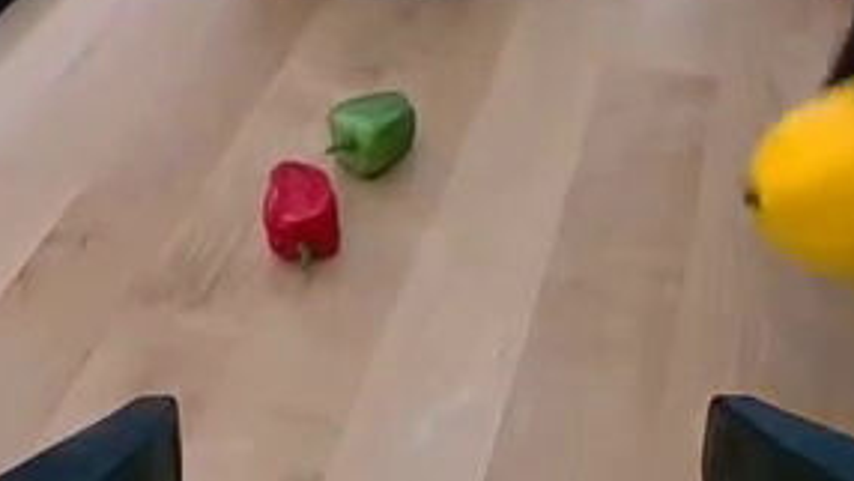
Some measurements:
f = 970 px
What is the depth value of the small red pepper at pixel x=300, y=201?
351 millimetres.
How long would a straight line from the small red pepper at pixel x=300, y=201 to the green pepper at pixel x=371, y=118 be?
53 millimetres.
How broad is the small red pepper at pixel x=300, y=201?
27 millimetres.
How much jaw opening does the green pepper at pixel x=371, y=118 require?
33 millimetres.
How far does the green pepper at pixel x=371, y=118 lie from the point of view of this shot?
381 millimetres.
